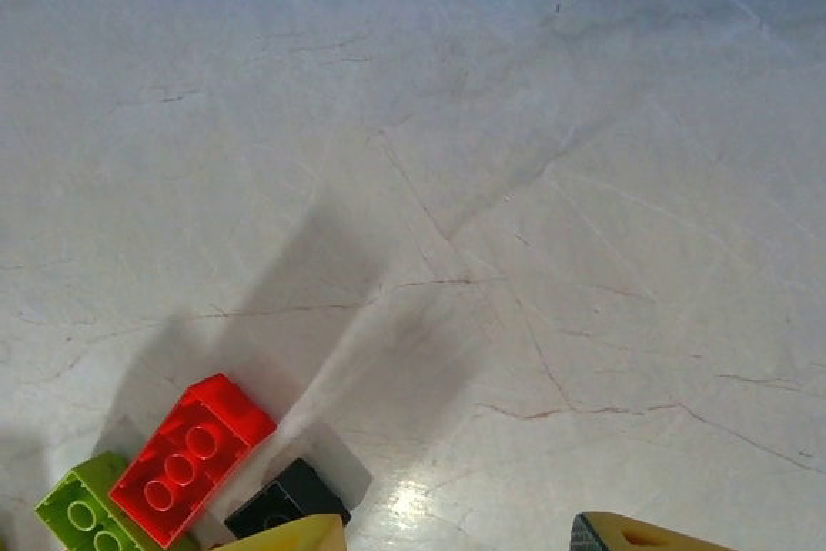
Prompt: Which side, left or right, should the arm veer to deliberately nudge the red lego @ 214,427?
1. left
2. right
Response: 1.

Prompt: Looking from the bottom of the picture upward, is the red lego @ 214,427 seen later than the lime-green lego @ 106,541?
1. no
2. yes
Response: 2.

